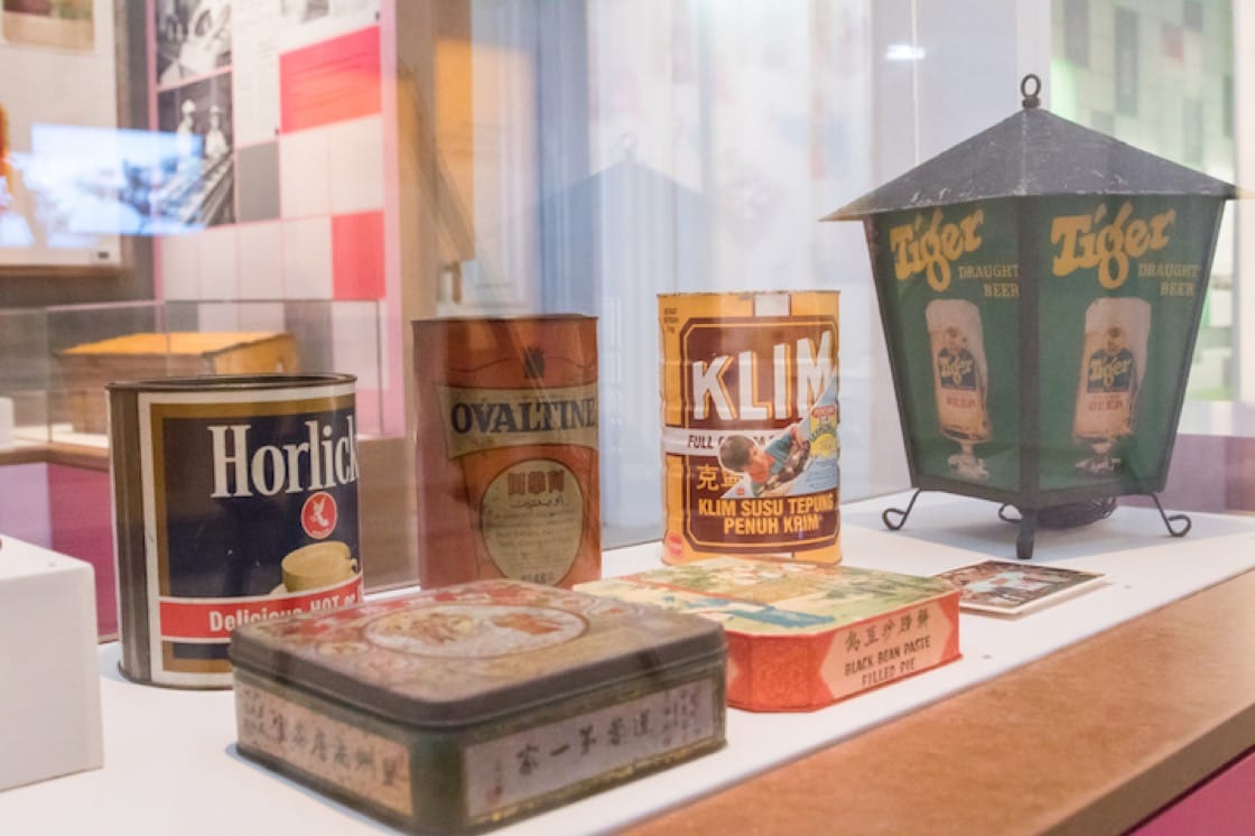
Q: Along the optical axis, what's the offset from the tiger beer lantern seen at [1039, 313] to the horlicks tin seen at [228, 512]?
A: -37 cm
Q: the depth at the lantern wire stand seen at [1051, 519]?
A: 152 cm
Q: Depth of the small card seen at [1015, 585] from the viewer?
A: 127 cm
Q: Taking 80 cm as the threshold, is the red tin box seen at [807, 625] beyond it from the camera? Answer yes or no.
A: yes
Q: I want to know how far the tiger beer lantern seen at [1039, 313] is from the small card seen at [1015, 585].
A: 23 cm
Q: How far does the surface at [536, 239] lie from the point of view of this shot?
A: 167 cm
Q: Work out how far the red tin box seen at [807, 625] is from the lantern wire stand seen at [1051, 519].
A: 55 cm
